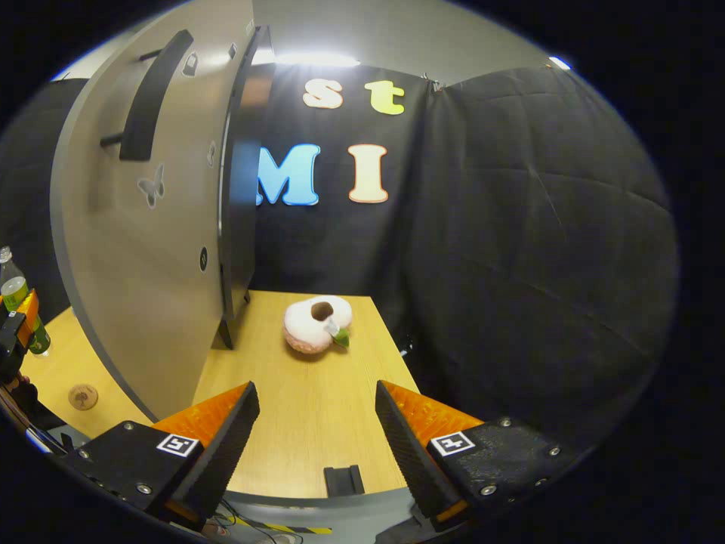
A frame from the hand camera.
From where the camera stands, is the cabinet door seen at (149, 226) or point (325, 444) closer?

The cabinet door seen at (149, 226)

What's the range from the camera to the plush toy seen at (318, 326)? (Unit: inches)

~19.6 in

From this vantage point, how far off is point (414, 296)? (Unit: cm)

~92.6 cm

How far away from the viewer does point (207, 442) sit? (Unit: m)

~0.060 m

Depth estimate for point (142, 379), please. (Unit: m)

~0.122 m

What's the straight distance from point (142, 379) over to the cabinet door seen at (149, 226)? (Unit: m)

~0.161 m

